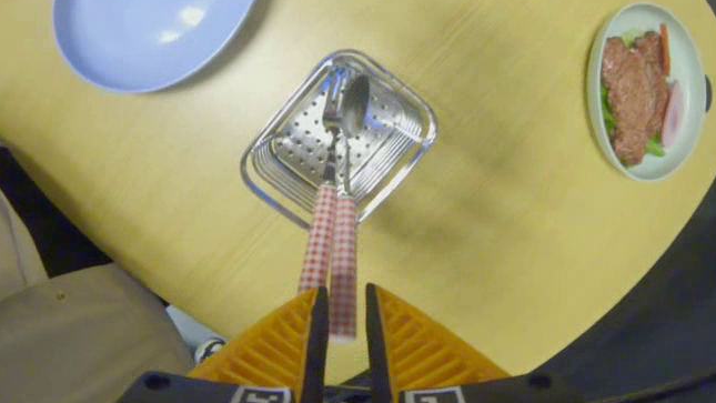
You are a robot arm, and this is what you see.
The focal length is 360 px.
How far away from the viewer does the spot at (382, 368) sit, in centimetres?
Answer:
Estimated at 9.6 centimetres.
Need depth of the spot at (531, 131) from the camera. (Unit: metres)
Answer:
That's 0.307 metres.
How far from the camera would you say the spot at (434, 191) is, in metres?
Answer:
0.323 metres from the camera.
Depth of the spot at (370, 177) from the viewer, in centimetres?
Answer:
Close to 31.8 centimetres.
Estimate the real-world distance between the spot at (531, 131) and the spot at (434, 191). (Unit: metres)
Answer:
Straight line: 0.113 metres.
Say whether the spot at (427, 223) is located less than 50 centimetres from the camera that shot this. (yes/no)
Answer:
yes
